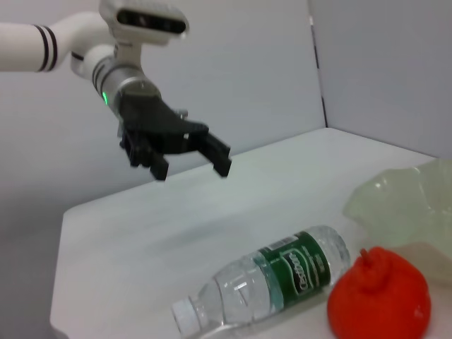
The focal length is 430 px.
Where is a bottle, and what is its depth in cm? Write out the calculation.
Location: (272, 275)
Opposite edges: (176, 323), (345, 246)
Size in the image = √((345 − 176)² + (323 − 246)²) = 186 px
Real size ≈ 17.7 cm
Distance from the camera = focal length × real size ÷ size in the image = 430 × 17.7 ÷ 186 = 40.9 cm
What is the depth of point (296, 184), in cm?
70.7
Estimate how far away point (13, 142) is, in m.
0.787
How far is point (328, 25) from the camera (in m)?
0.843
